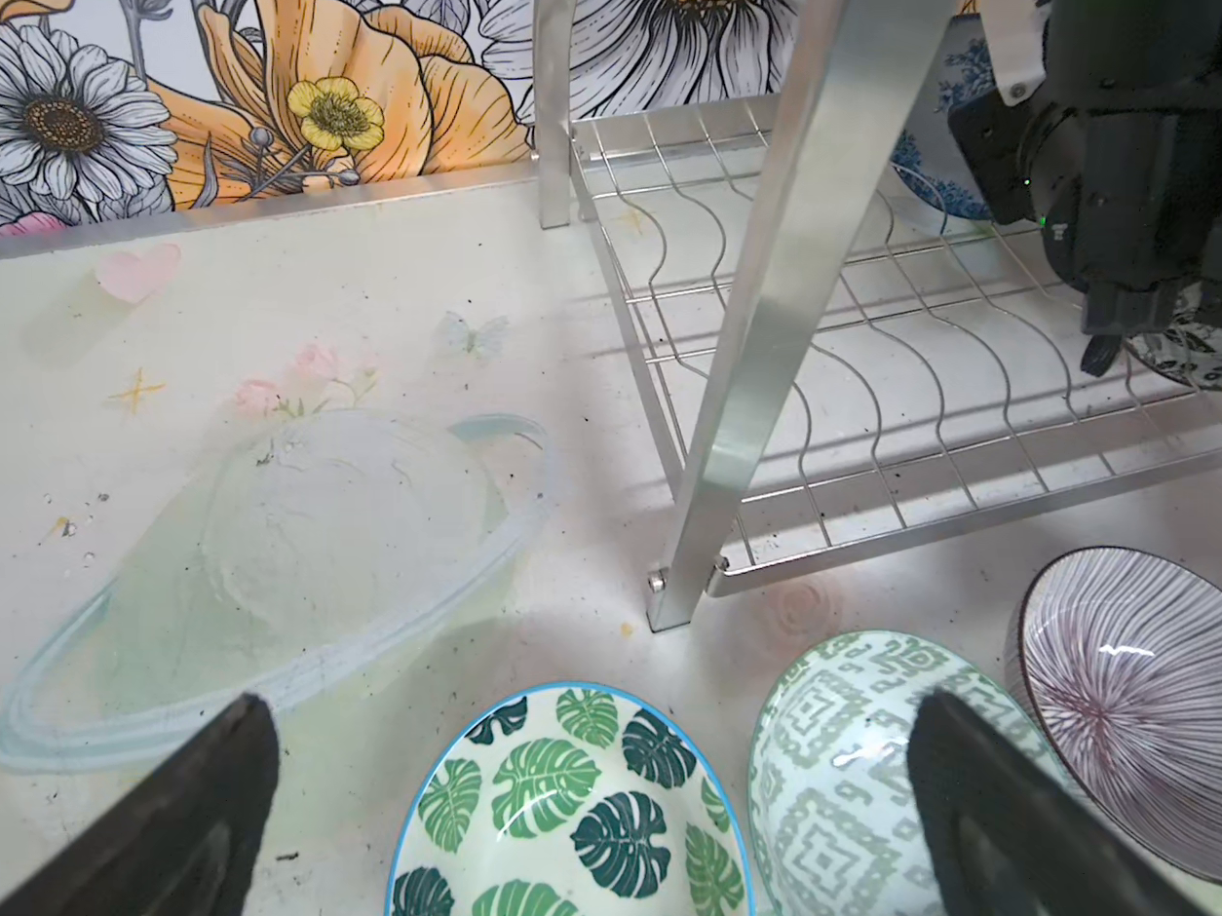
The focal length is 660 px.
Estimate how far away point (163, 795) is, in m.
0.07
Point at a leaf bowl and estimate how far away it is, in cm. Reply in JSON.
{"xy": [572, 845], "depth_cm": 26.7}
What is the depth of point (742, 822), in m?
0.28
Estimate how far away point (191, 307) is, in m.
0.42
